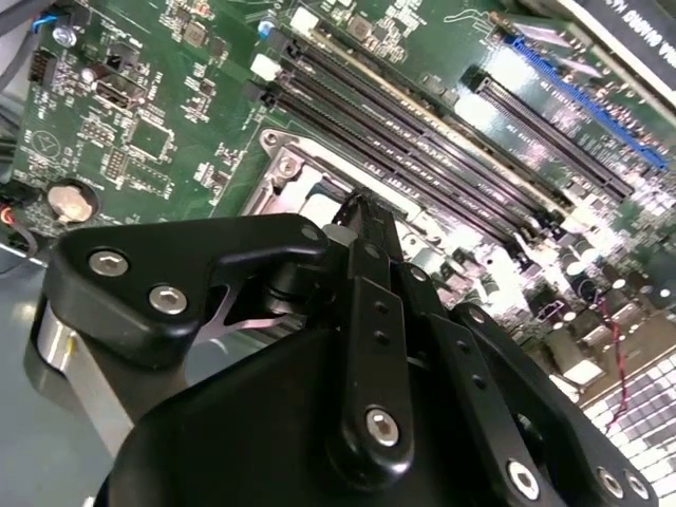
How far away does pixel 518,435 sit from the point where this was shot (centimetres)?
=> 7.6cm.
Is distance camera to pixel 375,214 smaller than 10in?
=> Yep.
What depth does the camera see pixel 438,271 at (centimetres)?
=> 22.3cm.
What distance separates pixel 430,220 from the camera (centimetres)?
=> 20.4cm.
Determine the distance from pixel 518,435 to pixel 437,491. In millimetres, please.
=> 20mm.
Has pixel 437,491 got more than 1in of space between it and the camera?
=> Yep.
